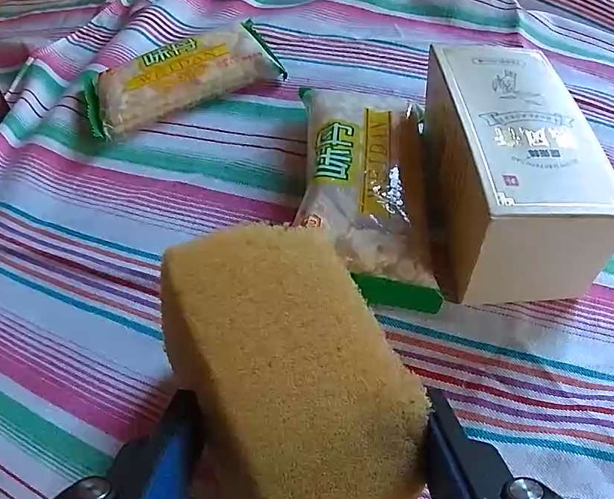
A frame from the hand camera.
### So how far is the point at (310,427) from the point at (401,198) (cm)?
9.6

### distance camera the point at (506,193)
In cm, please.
12.3

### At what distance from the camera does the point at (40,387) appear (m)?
0.146

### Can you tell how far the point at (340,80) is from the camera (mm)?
240

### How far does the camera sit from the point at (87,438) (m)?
0.135

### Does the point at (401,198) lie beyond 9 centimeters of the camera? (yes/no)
yes

